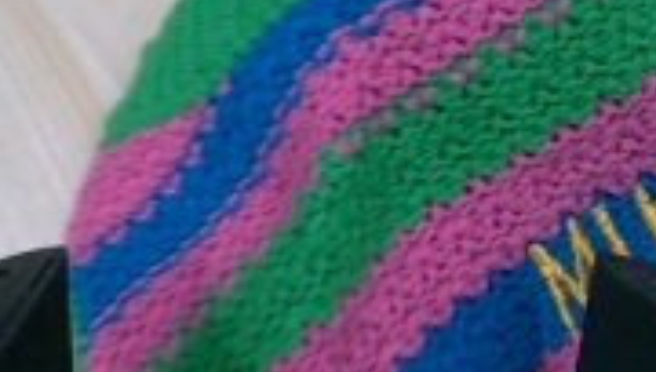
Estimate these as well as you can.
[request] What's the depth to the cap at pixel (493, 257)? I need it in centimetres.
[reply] Depth: 12 centimetres.
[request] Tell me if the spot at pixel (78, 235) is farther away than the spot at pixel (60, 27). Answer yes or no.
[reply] No
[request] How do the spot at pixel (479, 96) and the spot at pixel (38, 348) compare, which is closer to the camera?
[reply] That's the spot at pixel (38, 348).
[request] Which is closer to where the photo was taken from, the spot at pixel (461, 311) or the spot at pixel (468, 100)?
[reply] It looks like the spot at pixel (461, 311) is nearer.
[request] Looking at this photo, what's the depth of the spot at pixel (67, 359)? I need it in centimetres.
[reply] About 9 centimetres.
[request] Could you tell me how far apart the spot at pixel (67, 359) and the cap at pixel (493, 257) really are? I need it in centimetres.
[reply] About 6 centimetres.
